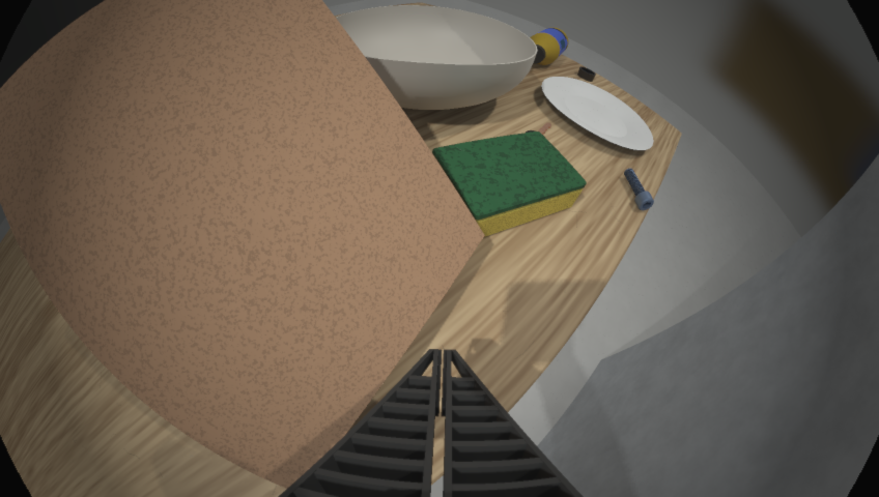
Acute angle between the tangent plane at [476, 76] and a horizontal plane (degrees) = 86
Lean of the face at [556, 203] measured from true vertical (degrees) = 1
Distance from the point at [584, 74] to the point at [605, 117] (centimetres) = 14.3
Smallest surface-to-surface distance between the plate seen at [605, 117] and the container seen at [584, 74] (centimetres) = 5.7
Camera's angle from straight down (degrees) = 33
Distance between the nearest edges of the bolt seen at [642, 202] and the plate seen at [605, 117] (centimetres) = 3.7
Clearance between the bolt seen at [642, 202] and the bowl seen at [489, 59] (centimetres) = 14.2
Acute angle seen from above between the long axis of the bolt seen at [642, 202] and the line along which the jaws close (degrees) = 86
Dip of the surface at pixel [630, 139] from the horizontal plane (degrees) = 20
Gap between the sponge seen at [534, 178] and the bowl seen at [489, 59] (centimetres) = 4.4
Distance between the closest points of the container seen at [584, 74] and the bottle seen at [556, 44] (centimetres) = 4.0
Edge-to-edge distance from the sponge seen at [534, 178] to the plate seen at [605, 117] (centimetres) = 8.9
